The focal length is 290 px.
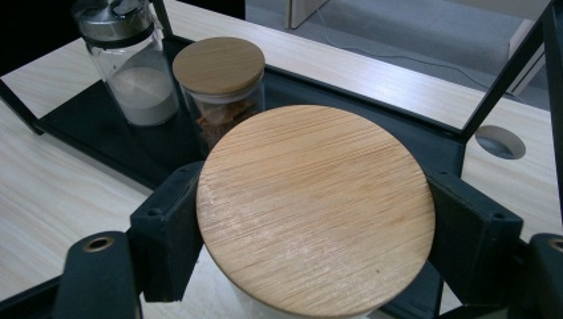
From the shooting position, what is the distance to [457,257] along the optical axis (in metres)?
0.074

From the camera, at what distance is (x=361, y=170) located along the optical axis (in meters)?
0.089

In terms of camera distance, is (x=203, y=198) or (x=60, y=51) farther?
(x=60, y=51)

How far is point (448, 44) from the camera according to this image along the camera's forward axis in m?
1.715

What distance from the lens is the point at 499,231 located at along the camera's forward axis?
6.5 centimetres

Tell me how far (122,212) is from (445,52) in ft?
6.247

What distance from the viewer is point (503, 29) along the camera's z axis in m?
1.848

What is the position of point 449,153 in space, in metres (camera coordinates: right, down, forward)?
(0.162, -0.006, 0.276)

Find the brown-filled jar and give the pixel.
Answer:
(222, 85)

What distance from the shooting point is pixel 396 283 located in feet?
0.227

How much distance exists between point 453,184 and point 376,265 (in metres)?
0.034

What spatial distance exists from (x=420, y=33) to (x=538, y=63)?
683 millimetres

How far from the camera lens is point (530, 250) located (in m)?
0.061

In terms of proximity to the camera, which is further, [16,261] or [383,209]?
[16,261]

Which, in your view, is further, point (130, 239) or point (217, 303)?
point (217, 303)

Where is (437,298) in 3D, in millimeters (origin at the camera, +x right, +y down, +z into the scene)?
(106, 94, 194)

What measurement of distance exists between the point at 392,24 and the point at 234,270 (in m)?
2.120

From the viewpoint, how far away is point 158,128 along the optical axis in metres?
0.291
